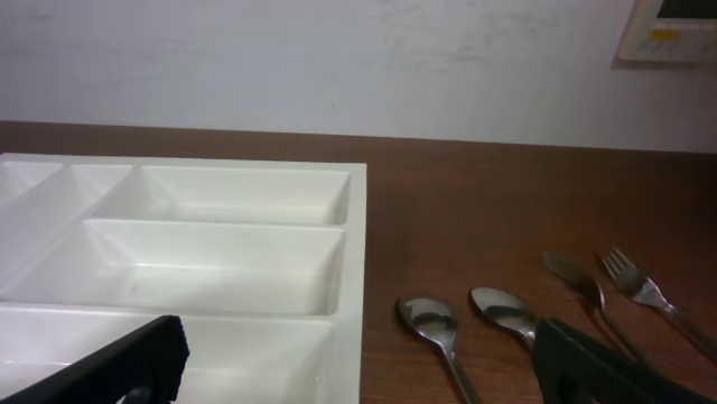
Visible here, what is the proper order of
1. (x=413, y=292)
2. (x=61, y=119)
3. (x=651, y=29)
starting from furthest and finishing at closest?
(x=61, y=119)
(x=651, y=29)
(x=413, y=292)

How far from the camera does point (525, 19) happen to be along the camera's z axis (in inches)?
20.09

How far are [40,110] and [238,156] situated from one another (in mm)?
396

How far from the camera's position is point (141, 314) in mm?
242

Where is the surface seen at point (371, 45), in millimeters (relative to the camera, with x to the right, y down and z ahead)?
(24, -234, 547)

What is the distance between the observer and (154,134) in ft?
2.006

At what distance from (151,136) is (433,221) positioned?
0.484 meters

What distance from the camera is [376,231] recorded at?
40.3 cm

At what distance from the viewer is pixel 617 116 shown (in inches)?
22.50

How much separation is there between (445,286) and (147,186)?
1.135ft

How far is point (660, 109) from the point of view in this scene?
56.0 cm

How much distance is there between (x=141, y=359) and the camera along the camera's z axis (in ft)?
0.253

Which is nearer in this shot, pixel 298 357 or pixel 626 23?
pixel 298 357

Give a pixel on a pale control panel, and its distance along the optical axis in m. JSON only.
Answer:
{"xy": [671, 27], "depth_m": 0.490}

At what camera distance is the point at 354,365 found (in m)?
0.215

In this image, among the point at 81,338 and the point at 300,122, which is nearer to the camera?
the point at 81,338

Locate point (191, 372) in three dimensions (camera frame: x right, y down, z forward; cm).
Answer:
(-11.8, 12.3, 25.9)

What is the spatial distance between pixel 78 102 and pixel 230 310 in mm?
553
